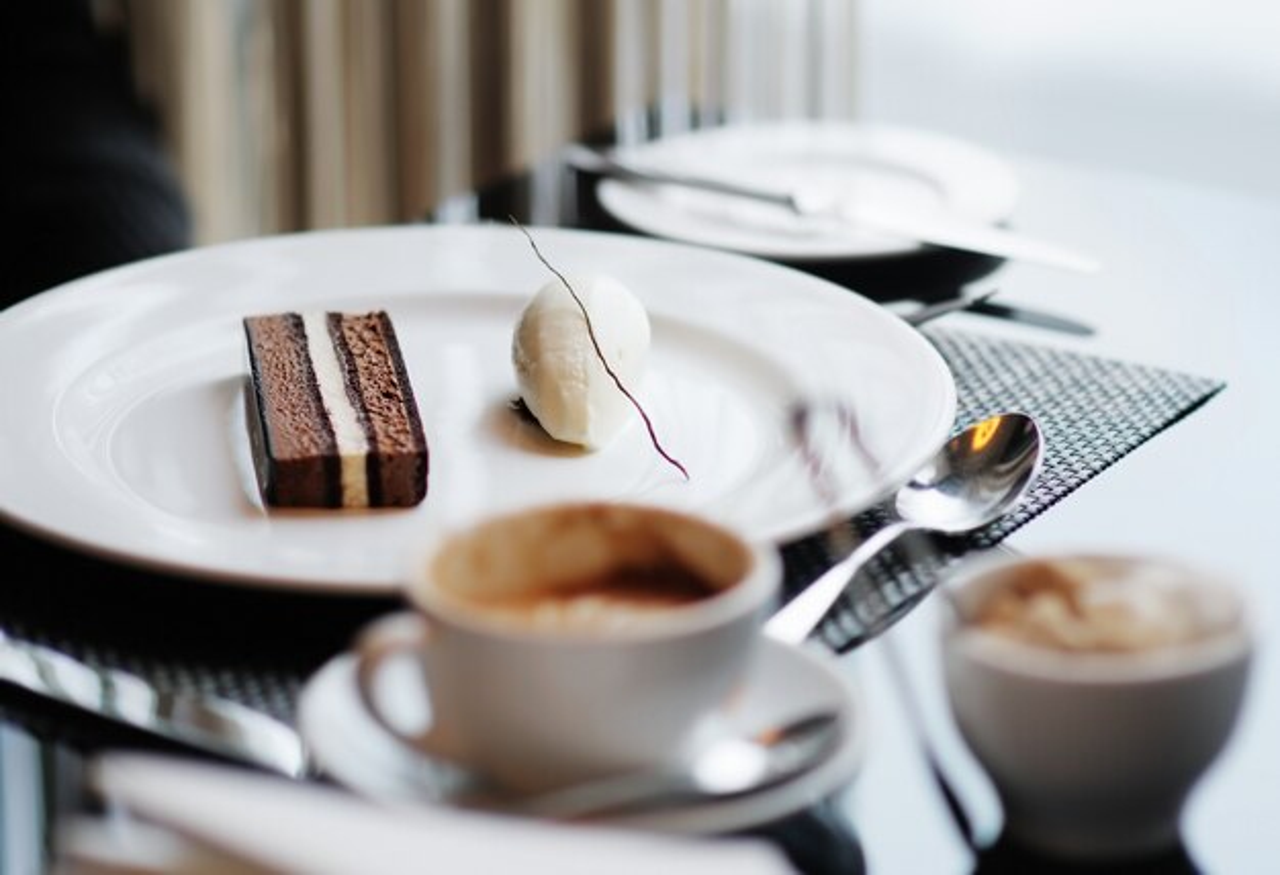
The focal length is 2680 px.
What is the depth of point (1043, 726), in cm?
64.1
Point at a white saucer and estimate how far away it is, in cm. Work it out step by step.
Location: (749, 710)
Edges: (307, 743), (863, 739)
Size in pixels = √((863 - 307)² + (743 - 739)²) = 556 px
Physical size ≈ 13.7 cm
Distance from the camera = focal length · physical size / size in pixels = 2680 · 13.7 / 556 = 66.0 cm
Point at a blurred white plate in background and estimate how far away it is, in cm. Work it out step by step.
Location: (818, 170)
Edges: (598, 195), (1015, 178)
Size in pixels = √((1015 - 598)² + (195 - 178)²) = 417 px
Physical size ≈ 18.8 cm
Distance from the camera = focal length · physical size / size in pixels = 2680 · 18.8 / 417 = 120.8 cm
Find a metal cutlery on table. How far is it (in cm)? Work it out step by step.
Location: (853, 211)
Edges: (567, 154), (1094, 264)
Size in pixels = √((1094 - 567)² + (264 - 154)²) = 538 px
Physical size ≈ 21.4 cm
Distance from the camera = focal length · physical size / size in pixels = 2680 · 21.4 / 538 = 106.6 cm
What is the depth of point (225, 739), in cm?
69.7
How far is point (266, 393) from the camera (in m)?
0.890
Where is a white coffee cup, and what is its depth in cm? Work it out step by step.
Location: (565, 647)
Edges: (360, 687), (778, 589)
Size in pixels = √((778 - 360)² + (687 - 589)²) = 429 px
Physical size ≈ 10.5 cm
Distance from the camera = focal length · physical size / size in pixels = 2680 · 10.5 / 429 = 65.6 cm
